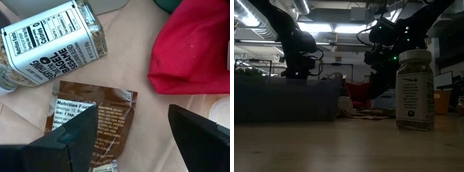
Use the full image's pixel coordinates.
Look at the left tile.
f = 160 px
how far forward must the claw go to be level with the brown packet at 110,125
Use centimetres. About 1.9 cm
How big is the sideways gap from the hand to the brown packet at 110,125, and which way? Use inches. Left by 0.7 in
